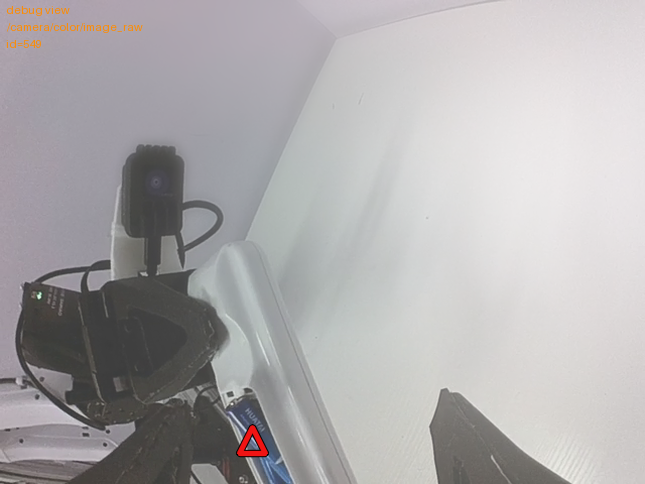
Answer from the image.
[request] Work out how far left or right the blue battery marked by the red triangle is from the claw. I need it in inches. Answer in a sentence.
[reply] Measured sideways from the fingers, the position of the blue battery marked by the red triangle is 0.9 in to the left.
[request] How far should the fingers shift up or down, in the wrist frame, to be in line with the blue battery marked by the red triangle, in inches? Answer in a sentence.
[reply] To line the gripper up with the blue battery marked by the red triangle in its own frame, it must move 1.3 in down.
